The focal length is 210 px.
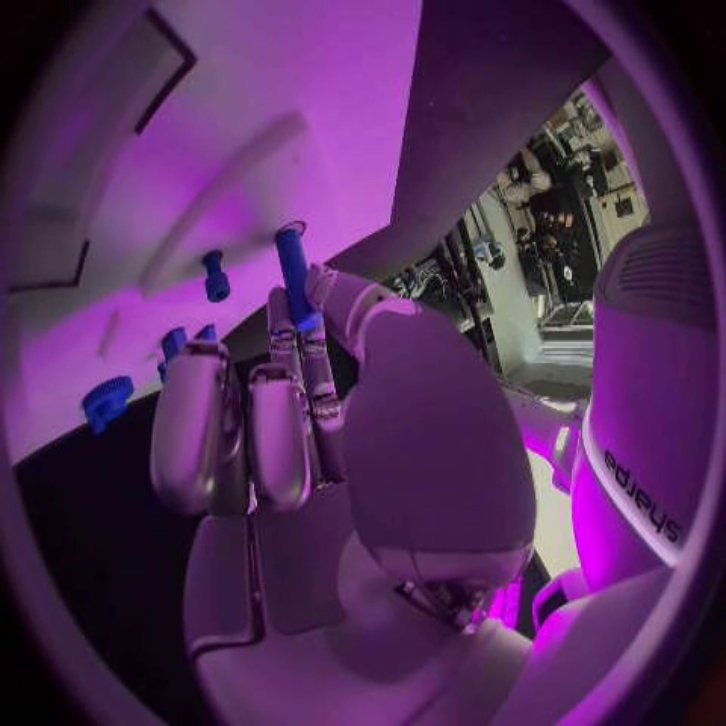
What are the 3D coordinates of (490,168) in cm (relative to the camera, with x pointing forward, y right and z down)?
(15.4, 14.5, -16.9)

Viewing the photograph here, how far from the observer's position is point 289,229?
0.114m

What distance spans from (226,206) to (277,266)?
0.088 meters

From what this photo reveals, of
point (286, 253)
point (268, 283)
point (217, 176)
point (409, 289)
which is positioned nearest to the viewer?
point (217, 176)

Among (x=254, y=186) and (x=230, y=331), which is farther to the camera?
(x=230, y=331)

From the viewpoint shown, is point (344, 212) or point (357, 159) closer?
point (357, 159)

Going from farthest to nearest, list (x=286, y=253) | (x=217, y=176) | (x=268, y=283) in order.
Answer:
(x=268, y=283) > (x=286, y=253) > (x=217, y=176)

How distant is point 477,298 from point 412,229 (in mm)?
384

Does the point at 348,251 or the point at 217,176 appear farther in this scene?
the point at 348,251

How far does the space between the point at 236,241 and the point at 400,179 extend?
4.88 inches

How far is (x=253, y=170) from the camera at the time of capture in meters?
0.061

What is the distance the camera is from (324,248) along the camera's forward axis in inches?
6.99

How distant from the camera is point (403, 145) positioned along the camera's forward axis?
96 mm

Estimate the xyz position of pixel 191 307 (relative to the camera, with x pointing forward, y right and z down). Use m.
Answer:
(0.115, -0.119, -0.031)

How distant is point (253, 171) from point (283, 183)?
0.019 meters

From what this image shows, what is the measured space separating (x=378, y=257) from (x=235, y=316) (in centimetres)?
23.9

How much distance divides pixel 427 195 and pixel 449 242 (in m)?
0.338

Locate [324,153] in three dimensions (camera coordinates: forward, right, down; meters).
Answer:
(0.076, -0.015, -0.079)

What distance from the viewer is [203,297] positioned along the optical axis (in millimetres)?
116

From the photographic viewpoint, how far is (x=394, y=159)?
10.3cm

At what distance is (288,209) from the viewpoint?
0.318ft

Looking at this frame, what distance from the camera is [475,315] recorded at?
54.9 centimetres

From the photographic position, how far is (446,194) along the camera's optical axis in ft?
0.630
